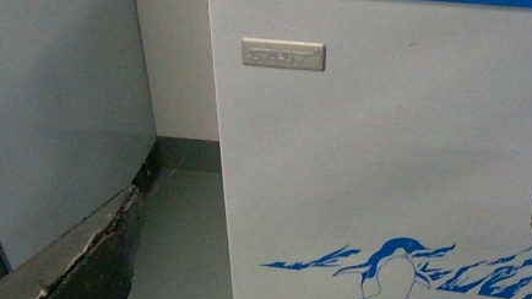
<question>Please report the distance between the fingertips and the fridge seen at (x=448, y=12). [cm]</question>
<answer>around 29.4cm</answer>
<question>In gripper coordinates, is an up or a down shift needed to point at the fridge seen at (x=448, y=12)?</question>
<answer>down</answer>
